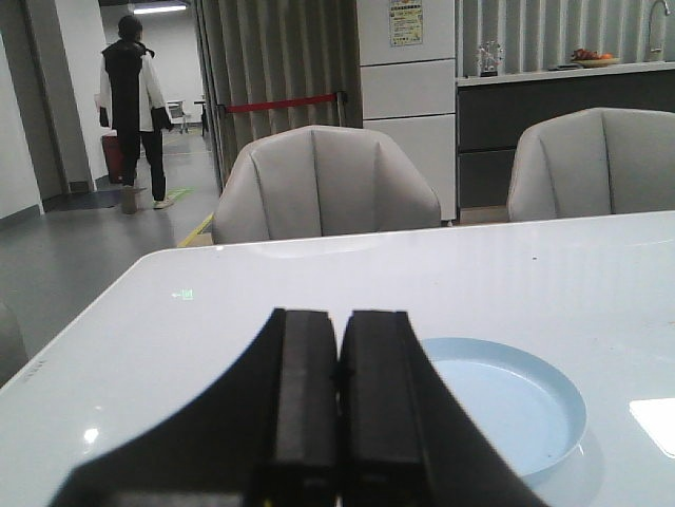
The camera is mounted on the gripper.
1. Does the spot at (541,360) appear deeper in the image than the spot at (94,464)? (yes/no)
yes
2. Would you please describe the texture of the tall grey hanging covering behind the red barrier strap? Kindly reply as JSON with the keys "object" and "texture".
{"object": "tall grey hanging covering", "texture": "vertical folds"}
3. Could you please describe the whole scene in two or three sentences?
A dark gripper is held over a glossy white table with a round, light blue plate on it, partly hidden by the gripper. Two light grey padded chairs stand on the far side of the table, with white cabinets and a dark counter behind them. In the background on the left, a figure in dark trousers and a black and white top stands near a doorway.
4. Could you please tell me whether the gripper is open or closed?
The gripper looks closed, or very nearly so.
5. Estimate depth: the spot at (429,233). Give it in inches. Reply in plain English.
Seen from the camera, the spot at (429,233) lies at a depth of 35.5 inches.
6. Which is further into the scene, the spot at (412,358) or the spot at (185,429)? Reply in plain English.
Between the spot at (412,358) and the spot at (185,429), the greater distance from the camera belongs to the spot at (412,358).
7. Check if the spot at (351,398) is closer to camera than the plate at (548,423). (yes/no)
yes
